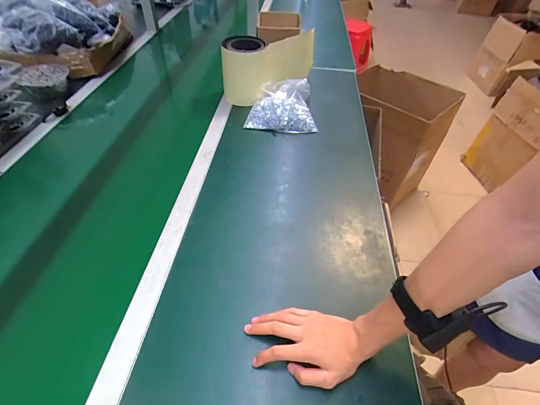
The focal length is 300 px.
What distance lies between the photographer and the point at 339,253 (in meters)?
0.575

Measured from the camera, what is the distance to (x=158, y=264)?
1.723 ft

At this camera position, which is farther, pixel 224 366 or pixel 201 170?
pixel 201 170

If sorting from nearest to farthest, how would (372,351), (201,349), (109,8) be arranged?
(372,351) → (201,349) → (109,8)

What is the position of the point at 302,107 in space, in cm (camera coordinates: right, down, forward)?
(8.9, -26.1, 82.6)

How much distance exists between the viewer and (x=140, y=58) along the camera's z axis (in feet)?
4.047

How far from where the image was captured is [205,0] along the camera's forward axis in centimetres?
178.4

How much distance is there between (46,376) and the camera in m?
0.913

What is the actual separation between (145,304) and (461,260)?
43.5cm

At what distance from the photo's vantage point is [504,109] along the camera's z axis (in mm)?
1526

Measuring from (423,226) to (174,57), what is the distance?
159.7 cm

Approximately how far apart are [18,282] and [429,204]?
5.912 ft

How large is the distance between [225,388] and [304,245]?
0.268 m

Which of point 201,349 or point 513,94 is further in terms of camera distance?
point 513,94

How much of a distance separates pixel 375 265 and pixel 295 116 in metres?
0.448

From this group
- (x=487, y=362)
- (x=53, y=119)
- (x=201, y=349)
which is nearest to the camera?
(x=201, y=349)

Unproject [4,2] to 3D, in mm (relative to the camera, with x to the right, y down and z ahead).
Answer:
(-805, -608, 910)

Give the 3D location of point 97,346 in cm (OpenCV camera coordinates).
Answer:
(-57.6, 48.1, 100.1)

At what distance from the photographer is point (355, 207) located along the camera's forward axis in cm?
63.8

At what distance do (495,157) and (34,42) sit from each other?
6.772 feet

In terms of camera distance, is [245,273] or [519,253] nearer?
[519,253]

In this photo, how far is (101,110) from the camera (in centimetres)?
106.5

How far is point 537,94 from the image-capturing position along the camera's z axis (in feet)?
5.014
